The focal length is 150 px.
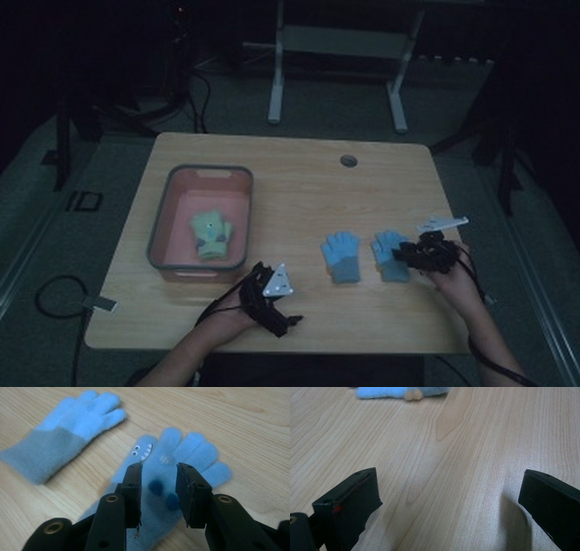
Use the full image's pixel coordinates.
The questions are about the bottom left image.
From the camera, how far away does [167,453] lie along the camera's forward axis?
145mm

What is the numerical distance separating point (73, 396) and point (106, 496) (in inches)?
7.10

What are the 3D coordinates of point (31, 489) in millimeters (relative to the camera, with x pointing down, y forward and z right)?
(20, 146, -112)

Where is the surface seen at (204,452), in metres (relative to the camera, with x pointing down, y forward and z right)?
(-0.016, 0.143, 0.057)

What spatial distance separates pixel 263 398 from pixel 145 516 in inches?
7.43

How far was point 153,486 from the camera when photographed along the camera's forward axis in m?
0.124

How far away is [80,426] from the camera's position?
156 millimetres

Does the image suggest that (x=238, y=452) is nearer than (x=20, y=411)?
Yes

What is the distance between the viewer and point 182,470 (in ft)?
0.303

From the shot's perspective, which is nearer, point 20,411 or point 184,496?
point 184,496

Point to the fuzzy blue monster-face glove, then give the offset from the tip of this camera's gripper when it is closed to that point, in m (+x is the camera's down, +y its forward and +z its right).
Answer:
[171, 471], offset (-0.004, 0.018, 0.014)

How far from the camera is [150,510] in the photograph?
0.112m

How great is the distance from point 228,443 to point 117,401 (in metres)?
0.129

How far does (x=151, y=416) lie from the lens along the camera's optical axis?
0.560 ft

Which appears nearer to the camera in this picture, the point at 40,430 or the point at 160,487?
the point at 160,487

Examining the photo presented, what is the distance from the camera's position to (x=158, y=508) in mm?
112

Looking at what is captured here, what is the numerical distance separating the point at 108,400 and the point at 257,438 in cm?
16.3

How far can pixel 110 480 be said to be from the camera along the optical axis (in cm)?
14.3
